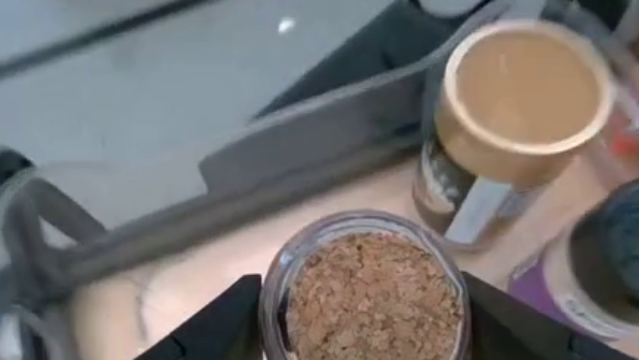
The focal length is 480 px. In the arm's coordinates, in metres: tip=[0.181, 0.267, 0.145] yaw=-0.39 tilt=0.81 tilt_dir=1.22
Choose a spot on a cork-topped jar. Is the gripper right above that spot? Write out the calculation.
Cork-topped jar: at (370, 316)
Where the gripper would land: (350, 288)
Error right in the picture ≈ 0.002 m
Error up in the picture ≈ -0.011 m
Picture right, in the arm's axes = (cos(yaw), sin(yaw)) = (cos(-0.39), sin(-0.39)) = (0.925, -0.380)
Picture up, in the arm's axes = (-sin(yaw), cos(yaw)) = (0.380, 0.925)
Move = error right * picture right + error up * picture up = 0.002 * (0.925, -0.380) + (-0.011) * (0.380, 0.925) = (-0.002, -0.011) m
Goal = tip + move = (0.181, 0.267) + (-0.002, -0.011) = (0.179, 0.256) m
Distance to move = sqrt((-0.002)^2 + (-0.011)^2) = 0.011 m
Lined up (within 0.02 m)? 0.011 < 0.02, so yes
